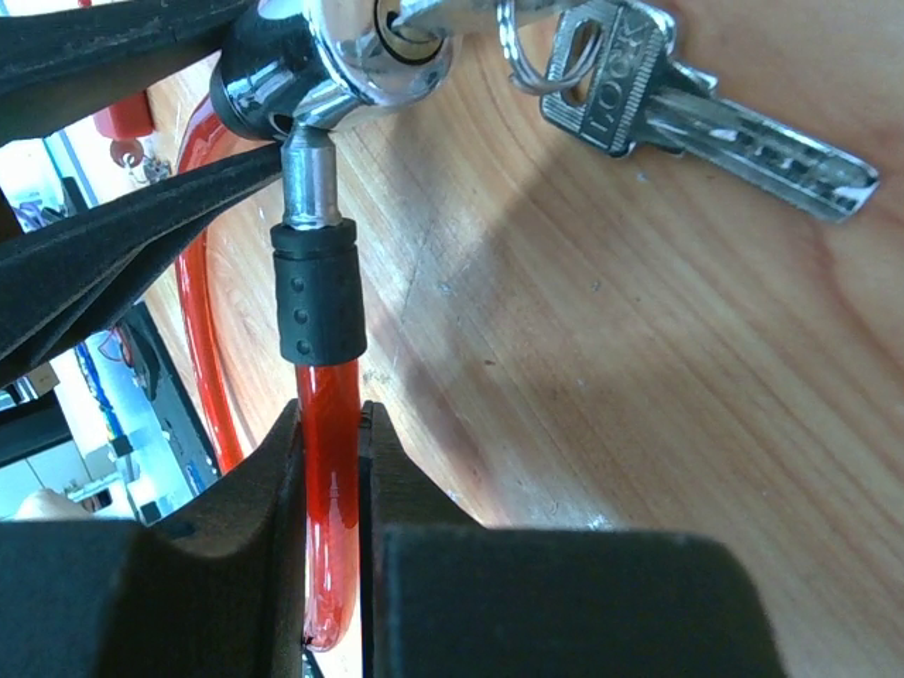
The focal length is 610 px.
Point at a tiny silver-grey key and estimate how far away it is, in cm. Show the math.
Position in the image: (651, 105)
Opposite edges: (555, 40), (863, 204)
Apparent size = sqrt((863 - 555)^2 + (204 - 40)^2) = 349 px
True size ≈ 4.1 cm
Depth = focal length * true size / apparent size = 610 * 4.1 / 349 = 7.2 cm
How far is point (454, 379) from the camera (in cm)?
13.4
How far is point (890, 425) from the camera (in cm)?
6.6
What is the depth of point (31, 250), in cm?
10.1
